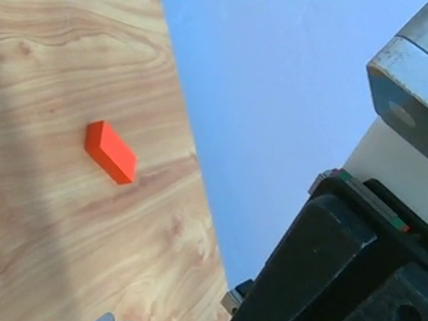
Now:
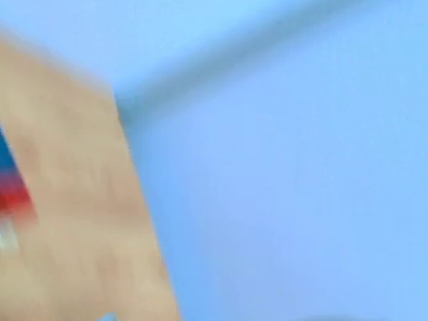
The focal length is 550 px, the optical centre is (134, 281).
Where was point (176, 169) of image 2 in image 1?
out of view
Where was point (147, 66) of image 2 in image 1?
out of view
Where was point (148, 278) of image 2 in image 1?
[135, 7]
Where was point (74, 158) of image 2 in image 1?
out of view
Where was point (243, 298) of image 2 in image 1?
[255, 49]
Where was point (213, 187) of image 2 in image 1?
out of view
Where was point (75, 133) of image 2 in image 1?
out of view
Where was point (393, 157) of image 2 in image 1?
out of view
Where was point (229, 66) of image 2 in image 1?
out of view
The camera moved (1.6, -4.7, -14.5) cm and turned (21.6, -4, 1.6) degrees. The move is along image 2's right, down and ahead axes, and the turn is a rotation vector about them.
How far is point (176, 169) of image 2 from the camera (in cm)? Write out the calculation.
In image 1: out of view, so can't triangulate
Depth ≈ 82.0 cm
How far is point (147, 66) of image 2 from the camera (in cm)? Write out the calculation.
In image 1: out of view, so can't triangulate
Depth ≈ 78.6 cm
